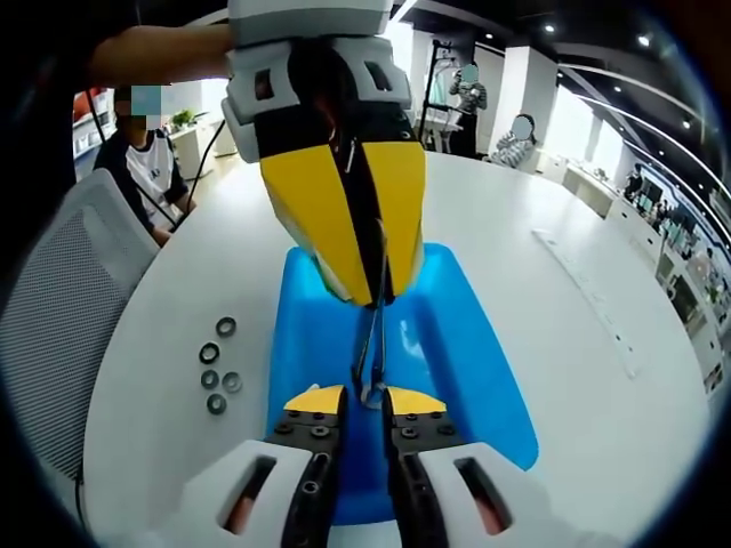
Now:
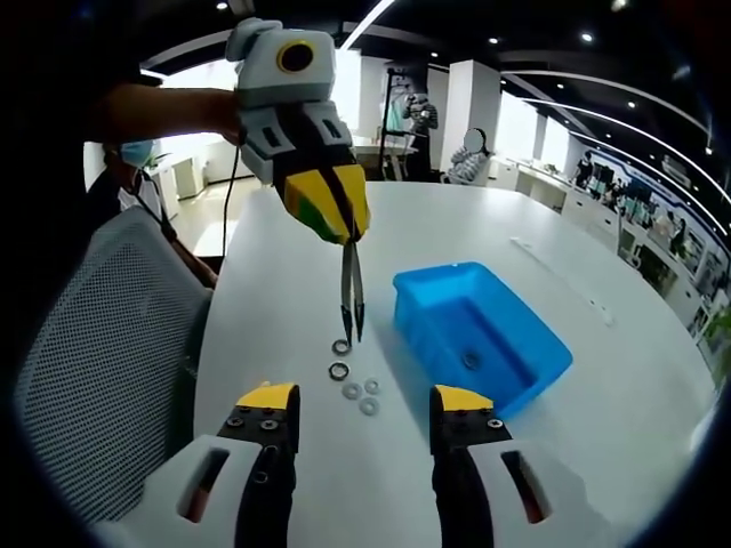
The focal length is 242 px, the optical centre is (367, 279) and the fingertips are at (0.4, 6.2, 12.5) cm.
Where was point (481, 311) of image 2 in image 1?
[434, 314]
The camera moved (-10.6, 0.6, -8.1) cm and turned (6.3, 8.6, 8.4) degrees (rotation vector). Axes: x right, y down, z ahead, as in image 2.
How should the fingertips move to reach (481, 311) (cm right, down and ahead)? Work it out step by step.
Same point in image 1: (434, 314)
Lens distortion: too large to triangulate
Estimated depth ≈ 27.0 cm
Right of the camera ≈ 13.9 cm
Down from the camera ≈ 3.9 cm
Offset = (right, down, depth) - fingertips = (13.9, 3.9, 27.0) - (0.4, 6.2, 12.5) = (13.5, -2.3, 14.5) cm
Would the fingertips close on that exact spot? no
